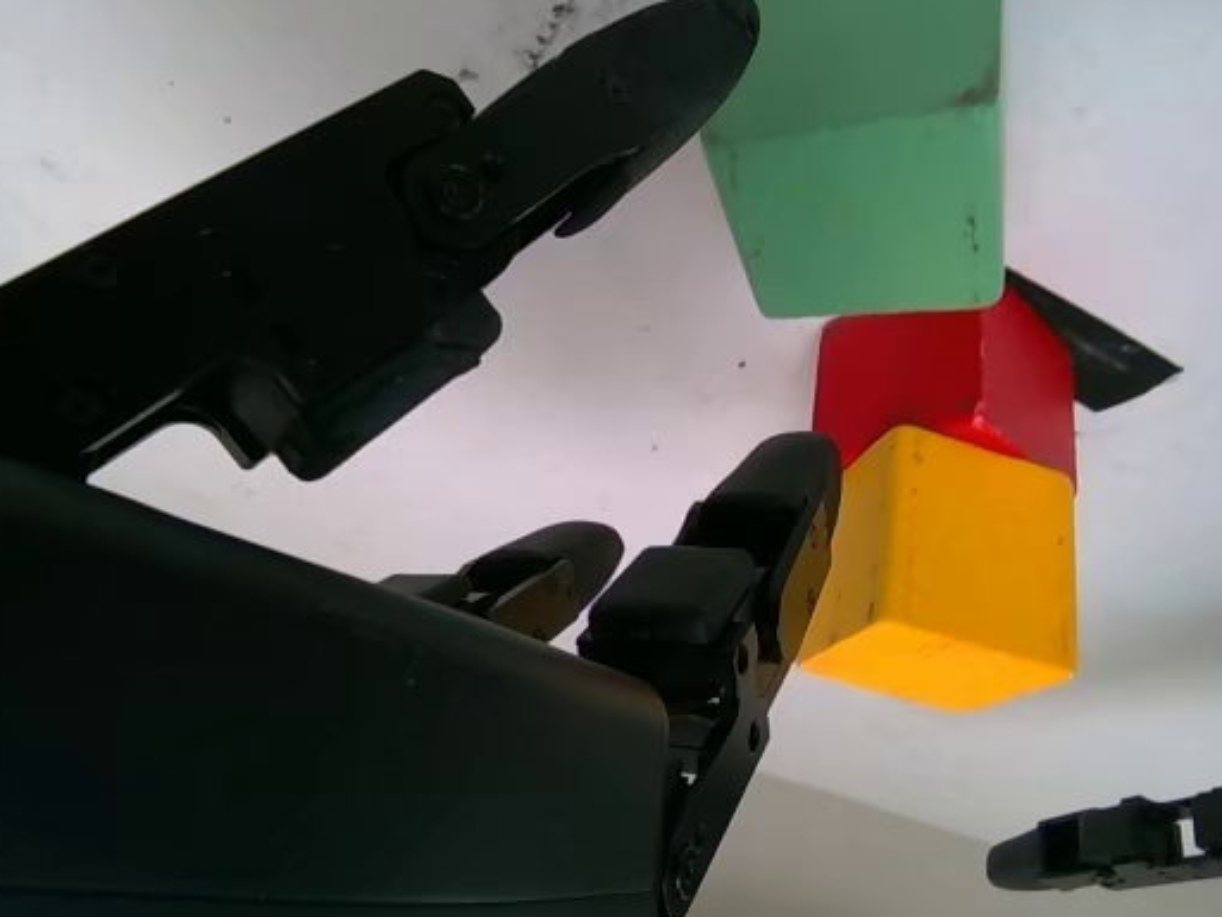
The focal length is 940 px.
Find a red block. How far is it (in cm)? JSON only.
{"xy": [973, 377], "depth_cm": 20.9}
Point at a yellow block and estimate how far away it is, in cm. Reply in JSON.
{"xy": [946, 606], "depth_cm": 19.3}
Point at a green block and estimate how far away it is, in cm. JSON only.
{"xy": [856, 139], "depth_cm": 14.3}
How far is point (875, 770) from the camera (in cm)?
69.5
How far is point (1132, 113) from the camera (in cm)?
18.2
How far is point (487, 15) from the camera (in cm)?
20.0
